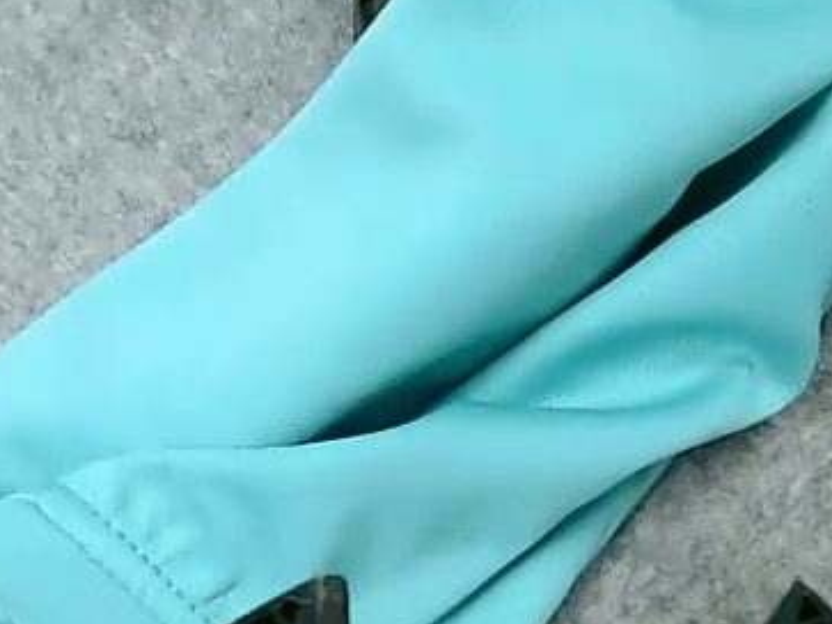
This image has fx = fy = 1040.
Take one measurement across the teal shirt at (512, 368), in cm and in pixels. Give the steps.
Actual span: about 10.5 cm
Edges: (270, 144), (645, 492)
Span in pixels = sqrt((645 - 270)^2 + (492 - 144)^2) = 512 px
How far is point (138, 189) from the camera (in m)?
0.238
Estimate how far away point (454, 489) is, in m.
0.187
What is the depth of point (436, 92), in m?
0.172
